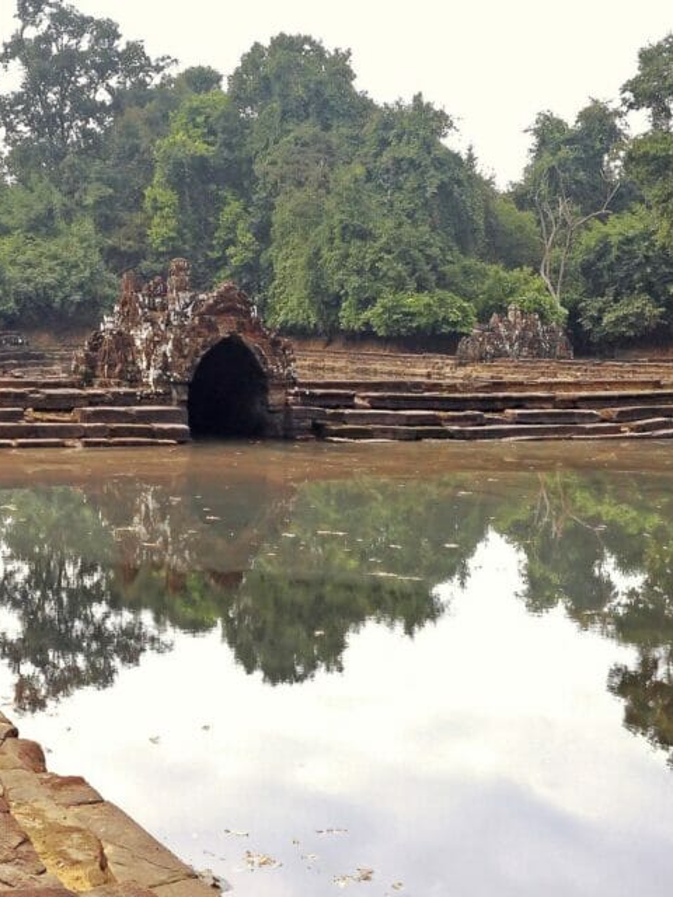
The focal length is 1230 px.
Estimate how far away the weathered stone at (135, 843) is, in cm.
388.1
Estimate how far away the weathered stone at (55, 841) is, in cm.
374.8
